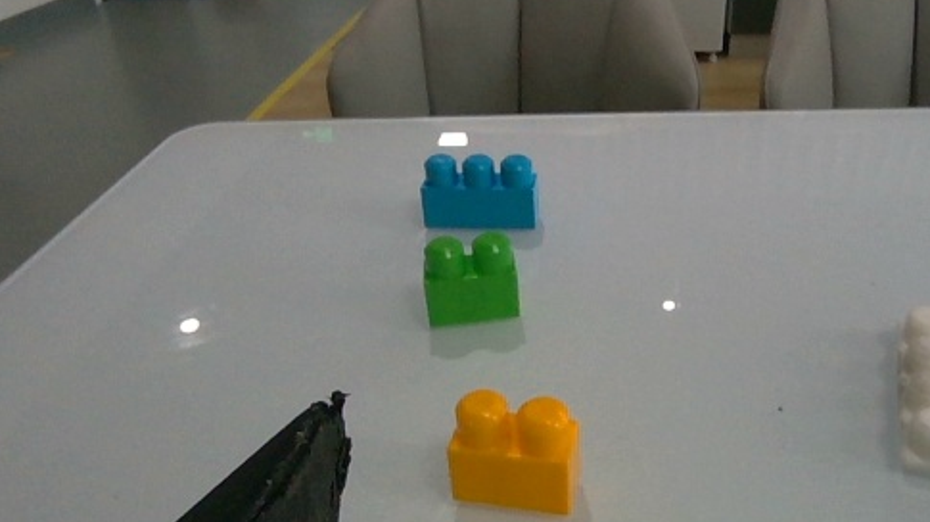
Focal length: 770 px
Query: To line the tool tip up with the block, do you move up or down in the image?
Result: down
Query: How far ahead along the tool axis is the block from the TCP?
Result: 7.8 inches
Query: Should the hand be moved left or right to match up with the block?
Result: left
